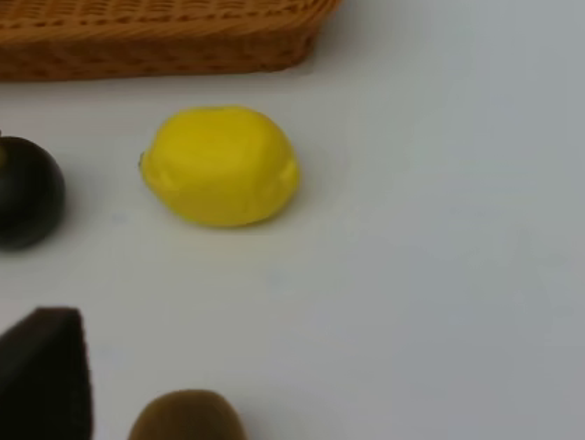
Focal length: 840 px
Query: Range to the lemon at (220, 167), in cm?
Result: 43.5 centimetres
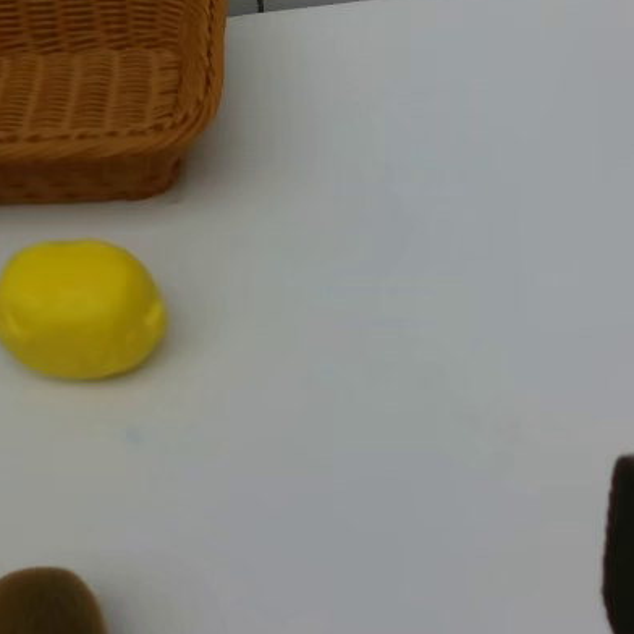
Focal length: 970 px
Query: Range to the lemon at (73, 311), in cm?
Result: 43.5 centimetres
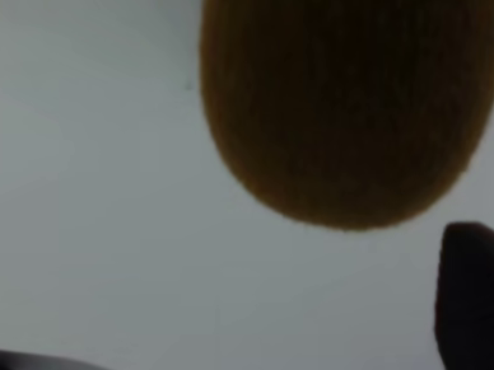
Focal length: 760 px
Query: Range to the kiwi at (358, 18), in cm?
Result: 13.2 centimetres
